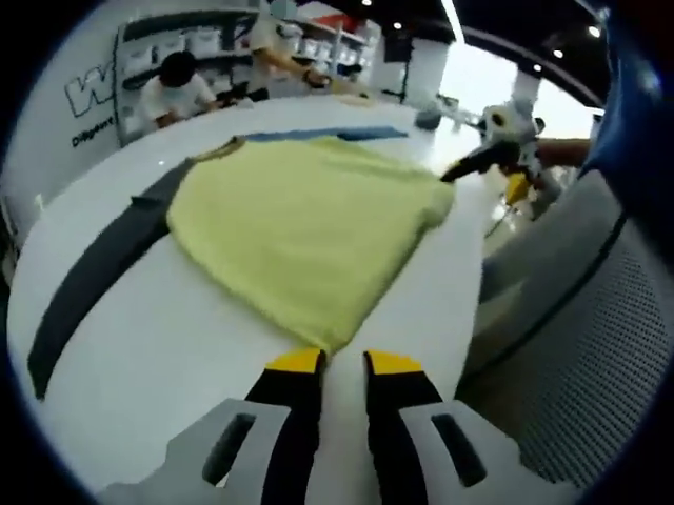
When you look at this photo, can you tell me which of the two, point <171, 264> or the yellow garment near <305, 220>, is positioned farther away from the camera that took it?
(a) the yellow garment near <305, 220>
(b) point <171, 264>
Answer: a
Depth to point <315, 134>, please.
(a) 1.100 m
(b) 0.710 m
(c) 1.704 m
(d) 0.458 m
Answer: d
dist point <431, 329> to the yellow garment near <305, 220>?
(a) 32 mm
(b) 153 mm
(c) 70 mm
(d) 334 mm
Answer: b
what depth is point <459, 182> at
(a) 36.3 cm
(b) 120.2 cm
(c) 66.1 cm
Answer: a
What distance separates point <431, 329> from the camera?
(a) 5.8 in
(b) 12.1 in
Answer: a
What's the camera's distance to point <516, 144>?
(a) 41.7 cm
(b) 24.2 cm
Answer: b
